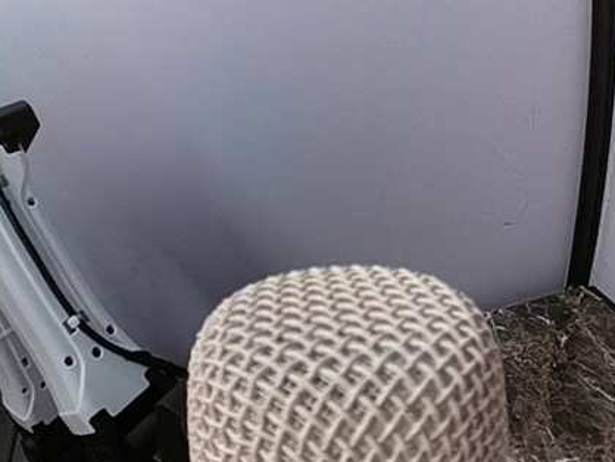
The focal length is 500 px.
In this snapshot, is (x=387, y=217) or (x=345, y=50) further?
(x=387, y=217)

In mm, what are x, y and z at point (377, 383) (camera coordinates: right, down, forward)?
(8, 17, 55)

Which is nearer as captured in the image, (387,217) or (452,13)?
(452,13)

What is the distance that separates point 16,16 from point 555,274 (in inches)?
34.07

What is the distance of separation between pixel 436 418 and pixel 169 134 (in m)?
0.556

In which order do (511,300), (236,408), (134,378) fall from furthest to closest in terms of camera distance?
1. (511,300)
2. (134,378)
3. (236,408)

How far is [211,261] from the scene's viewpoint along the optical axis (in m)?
0.641

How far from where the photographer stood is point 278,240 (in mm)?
649

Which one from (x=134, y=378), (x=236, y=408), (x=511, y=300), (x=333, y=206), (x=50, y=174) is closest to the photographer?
(x=236, y=408)

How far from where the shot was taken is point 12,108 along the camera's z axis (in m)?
0.296

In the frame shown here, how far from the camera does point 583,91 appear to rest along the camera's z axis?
648 mm

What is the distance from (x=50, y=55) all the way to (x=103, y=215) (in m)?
0.203

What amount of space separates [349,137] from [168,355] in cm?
39.0

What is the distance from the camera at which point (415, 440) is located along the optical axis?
55mm

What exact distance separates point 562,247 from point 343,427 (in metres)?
0.817

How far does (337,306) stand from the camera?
0.062 meters

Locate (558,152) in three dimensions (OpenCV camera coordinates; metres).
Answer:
(0.371, -0.120, 0.681)

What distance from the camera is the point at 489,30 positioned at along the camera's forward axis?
585 mm

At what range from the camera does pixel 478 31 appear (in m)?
0.583

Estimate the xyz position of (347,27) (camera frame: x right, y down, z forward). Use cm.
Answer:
(4.4, -23.7, 55.4)

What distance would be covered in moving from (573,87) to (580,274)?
12.52 inches

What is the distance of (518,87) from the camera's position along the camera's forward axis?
2.055 feet

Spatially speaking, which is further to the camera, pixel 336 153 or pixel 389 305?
pixel 336 153
